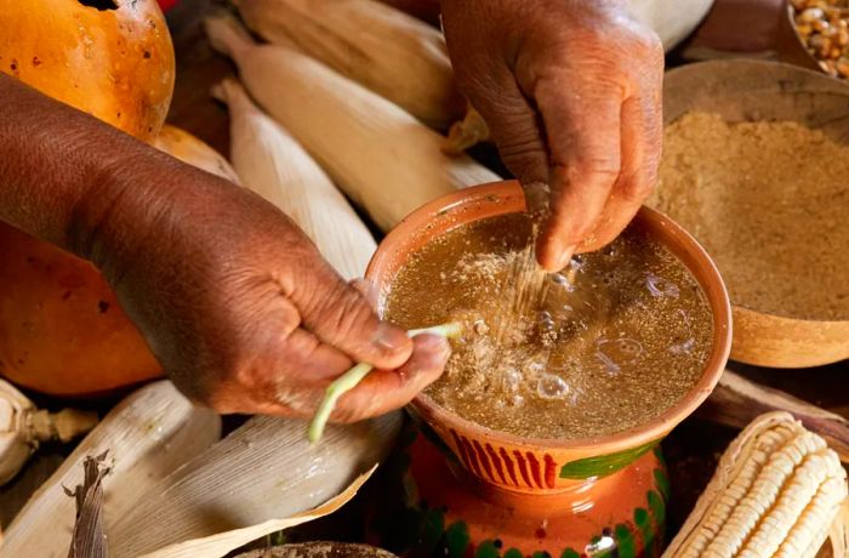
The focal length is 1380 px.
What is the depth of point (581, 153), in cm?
57.2
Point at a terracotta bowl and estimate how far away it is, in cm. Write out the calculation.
Pixel: (548, 454)
Opposite edges: (414, 214), (639, 454)
Apparent span = √((639 - 414)² + (454 - 214)²) = 329 px
Physical span ≈ 13.8 cm
Distance from the camera = focal length × physical span / apparent span = 1380 × 13.8 / 329 = 57.9 cm
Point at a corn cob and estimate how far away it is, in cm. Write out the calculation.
Pixel: (347, 127)
Opposite edges: (206, 28), (444, 193)
Apparent span = √((444 - 206)² + (193 - 28)²) = 290 px
Physical span ≈ 17.7 cm
Distance from the camera = focal length × physical span / apparent span = 1380 × 17.7 / 290 = 84.2 cm
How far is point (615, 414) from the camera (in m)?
0.567
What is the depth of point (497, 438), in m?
0.553
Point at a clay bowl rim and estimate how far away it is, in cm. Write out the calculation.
Pixel: (642, 217)
Opposite edges: (383, 239), (718, 377)
Apparent span = √((718 - 383)² + (377 - 239)²) = 362 px
Physical span ≈ 15.5 cm
Distance from the camera = focal length × physical span / apparent span = 1380 × 15.5 / 362 = 59.1 cm
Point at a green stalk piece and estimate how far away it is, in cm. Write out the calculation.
Pixel: (359, 376)
Opposite edges: (309, 423), (456, 323)
Apparent span = √((456 - 309)² + (423 - 323)²) = 178 px
Physical span ≈ 6.4 cm
Distance from the camera = focal length × physical span / apparent span = 1380 × 6.4 / 178 = 49.6 cm
